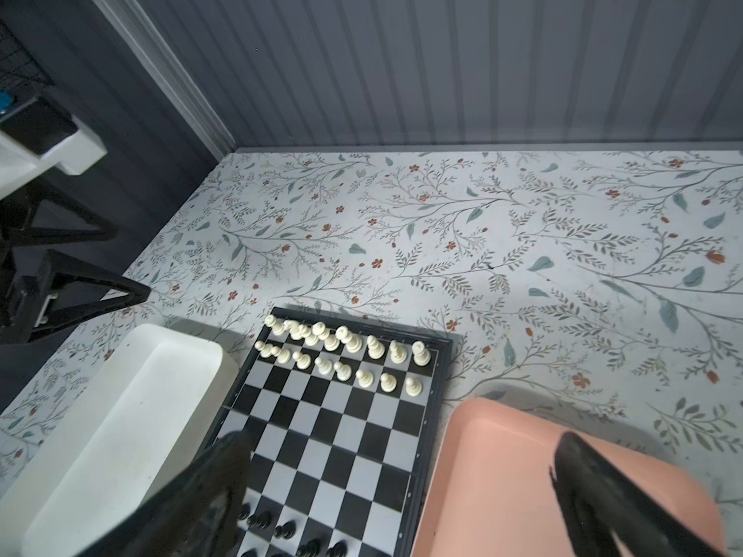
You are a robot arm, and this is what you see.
<question>From the camera, how far is the salmon-pink tray @ column 503, row 481 (inches)? Return JSON.</question>
<answer>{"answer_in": 10.8}</answer>
<question>Left or right of the claw is the salmon-pink tray @ column 503, row 481? Return JSON.</question>
<answer>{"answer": "right"}</answer>
<question>Q: Based on the wrist camera image, which vertical direction must the end effector shift to point directly at the salmon-pink tray @ column 503, row 481? Return JSON.</question>
<answer>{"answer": "down"}</answer>
